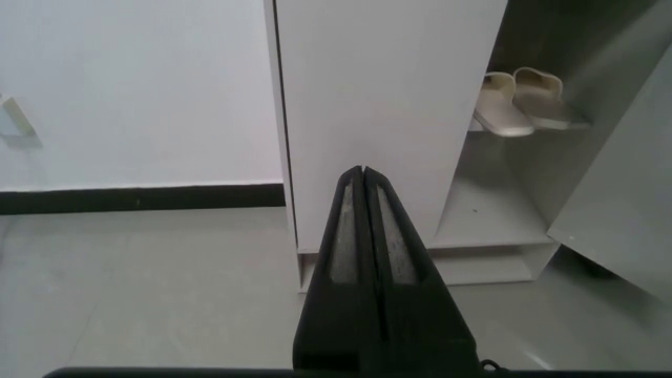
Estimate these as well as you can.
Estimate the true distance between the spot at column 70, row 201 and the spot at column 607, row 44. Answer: ~113.3 centimeters.
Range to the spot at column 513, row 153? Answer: ~78.0 centimeters.
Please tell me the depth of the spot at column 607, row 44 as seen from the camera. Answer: ~51.8 centimeters.
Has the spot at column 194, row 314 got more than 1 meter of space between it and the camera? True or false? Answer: False.
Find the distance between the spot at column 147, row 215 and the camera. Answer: ~86.5 centimeters.
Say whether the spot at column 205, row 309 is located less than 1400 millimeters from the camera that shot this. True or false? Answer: True.
